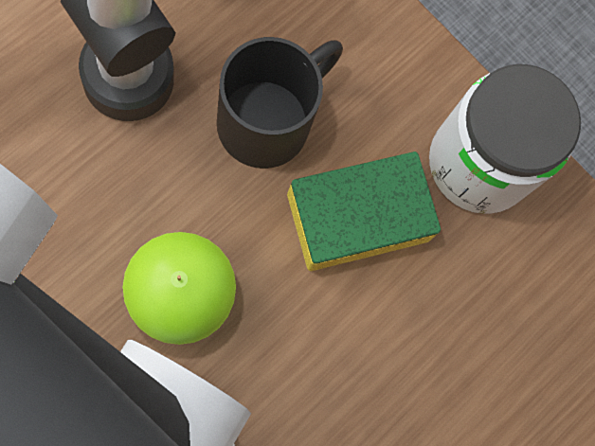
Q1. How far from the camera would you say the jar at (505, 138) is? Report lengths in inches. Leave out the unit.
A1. 27.1

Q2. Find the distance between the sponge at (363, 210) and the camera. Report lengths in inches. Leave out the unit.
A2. 29.4

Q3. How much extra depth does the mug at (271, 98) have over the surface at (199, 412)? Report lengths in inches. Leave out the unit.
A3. 9.9

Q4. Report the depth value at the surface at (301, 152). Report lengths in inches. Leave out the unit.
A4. 31.1

